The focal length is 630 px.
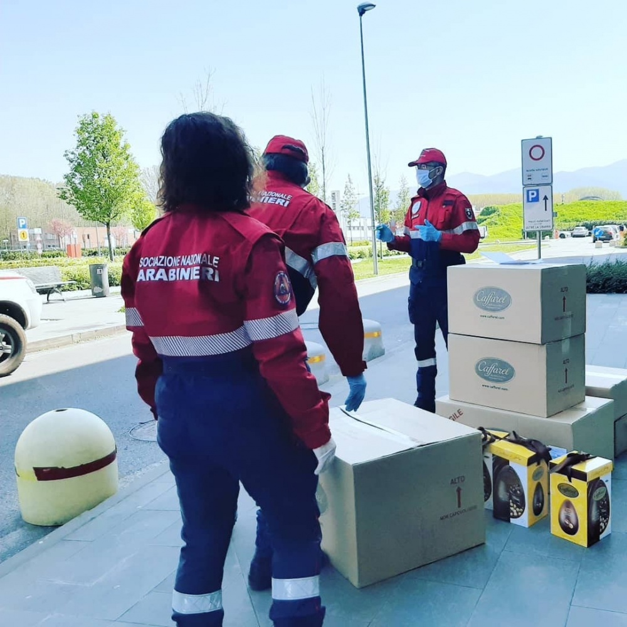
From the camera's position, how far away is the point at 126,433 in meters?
5.21

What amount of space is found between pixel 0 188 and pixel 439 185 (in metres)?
79.3

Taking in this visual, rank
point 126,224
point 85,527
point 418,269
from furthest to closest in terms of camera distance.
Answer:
point 126,224 > point 418,269 > point 85,527

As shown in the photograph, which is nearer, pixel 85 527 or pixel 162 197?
pixel 162 197

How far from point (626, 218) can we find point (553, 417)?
68906 mm

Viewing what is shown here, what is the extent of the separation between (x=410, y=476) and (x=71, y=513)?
83.4 inches

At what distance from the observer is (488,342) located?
350 centimetres

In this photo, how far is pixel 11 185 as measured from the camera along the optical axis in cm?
7562

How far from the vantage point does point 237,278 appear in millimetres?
1739

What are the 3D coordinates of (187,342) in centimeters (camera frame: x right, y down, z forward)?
(-36, 8, 179)

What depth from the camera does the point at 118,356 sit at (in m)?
8.74

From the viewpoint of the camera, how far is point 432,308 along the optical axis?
176 inches

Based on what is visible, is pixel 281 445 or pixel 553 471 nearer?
pixel 281 445

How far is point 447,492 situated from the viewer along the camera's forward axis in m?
2.67

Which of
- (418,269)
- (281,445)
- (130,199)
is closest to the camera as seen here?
(281,445)

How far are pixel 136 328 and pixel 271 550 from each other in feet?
3.66

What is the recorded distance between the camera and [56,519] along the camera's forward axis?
358 centimetres

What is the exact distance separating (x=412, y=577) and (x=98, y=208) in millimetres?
24860

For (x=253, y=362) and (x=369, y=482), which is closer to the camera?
(x=253, y=362)

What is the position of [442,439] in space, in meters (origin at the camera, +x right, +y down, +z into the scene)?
(0.54, 0.53, 2.66)

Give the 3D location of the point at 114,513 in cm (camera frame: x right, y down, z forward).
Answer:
(-110, 111, 350)

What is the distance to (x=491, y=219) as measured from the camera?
206ft

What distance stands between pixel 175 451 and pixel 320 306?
0.93m
